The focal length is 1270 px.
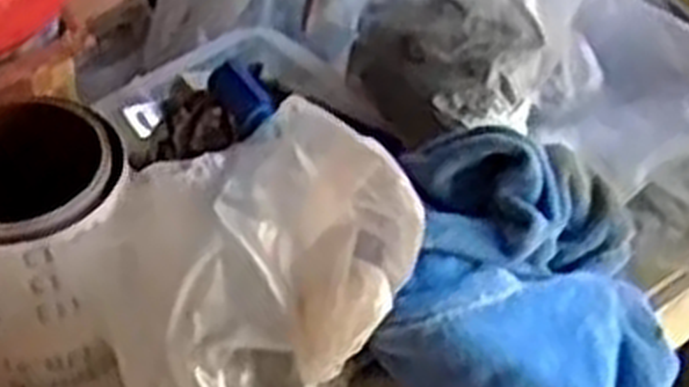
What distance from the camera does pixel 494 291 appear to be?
55.2cm

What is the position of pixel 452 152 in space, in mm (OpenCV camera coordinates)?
(48, -18, 569)

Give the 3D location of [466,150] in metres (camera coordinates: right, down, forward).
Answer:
(0.054, -0.019, 0.564)

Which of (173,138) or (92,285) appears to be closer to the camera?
(92,285)

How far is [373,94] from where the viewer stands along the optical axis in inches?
26.38

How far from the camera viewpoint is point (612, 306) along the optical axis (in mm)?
586

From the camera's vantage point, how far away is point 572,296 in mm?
572

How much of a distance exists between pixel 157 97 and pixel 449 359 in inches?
9.52

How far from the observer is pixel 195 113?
0.680m

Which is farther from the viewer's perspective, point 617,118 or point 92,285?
point 617,118

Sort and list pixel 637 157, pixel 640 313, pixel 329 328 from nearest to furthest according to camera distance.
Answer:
pixel 329 328 → pixel 640 313 → pixel 637 157

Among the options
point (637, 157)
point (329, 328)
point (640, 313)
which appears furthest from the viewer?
point (637, 157)

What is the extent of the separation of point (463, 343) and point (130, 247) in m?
0.147

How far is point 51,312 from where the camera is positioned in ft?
1.856

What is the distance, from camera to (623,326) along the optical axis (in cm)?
58.6

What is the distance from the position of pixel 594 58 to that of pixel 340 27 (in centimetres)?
15.7

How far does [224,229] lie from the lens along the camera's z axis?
51.4cm

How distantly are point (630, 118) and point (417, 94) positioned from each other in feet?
0.381

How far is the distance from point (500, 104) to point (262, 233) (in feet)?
0.546

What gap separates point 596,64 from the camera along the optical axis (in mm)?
676

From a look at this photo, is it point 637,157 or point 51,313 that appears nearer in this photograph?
point 51,313

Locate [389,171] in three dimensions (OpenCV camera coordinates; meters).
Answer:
(0.018, -0.009, 0.505)

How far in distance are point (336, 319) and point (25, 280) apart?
0.456 feet
